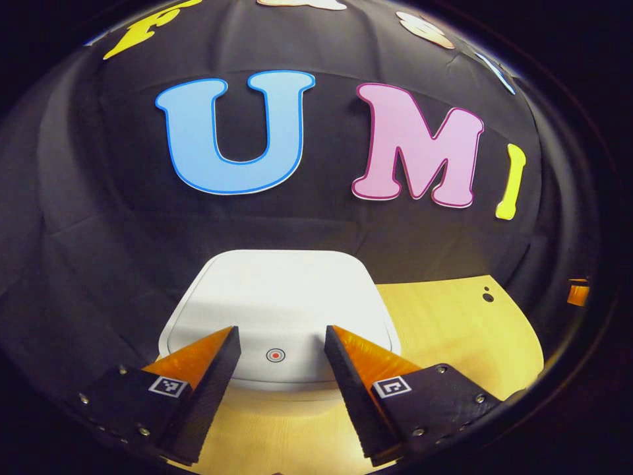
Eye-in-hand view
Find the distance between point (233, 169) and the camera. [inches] ~15.9in
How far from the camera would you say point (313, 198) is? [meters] ~0.473m
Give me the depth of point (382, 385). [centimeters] ~6.7cm
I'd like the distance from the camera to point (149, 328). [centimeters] ~54.1cm
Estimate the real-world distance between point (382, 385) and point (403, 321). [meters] ~0.534m
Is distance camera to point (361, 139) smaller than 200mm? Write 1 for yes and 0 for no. 0
